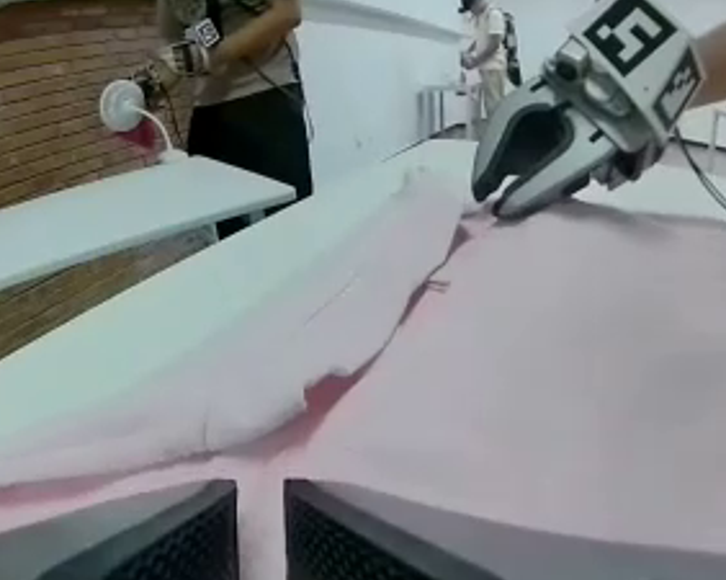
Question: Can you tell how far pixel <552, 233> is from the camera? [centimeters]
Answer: 30.8 cm.

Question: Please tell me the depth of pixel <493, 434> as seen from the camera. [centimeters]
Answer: Somewhere near 14.9 cm.

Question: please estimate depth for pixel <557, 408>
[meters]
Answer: 0.160 m.

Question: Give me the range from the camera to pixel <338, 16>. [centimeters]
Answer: Roughly 261.7 cm.

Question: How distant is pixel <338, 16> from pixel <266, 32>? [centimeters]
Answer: approx 210.0 cm

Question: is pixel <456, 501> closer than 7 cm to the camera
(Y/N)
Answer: N.

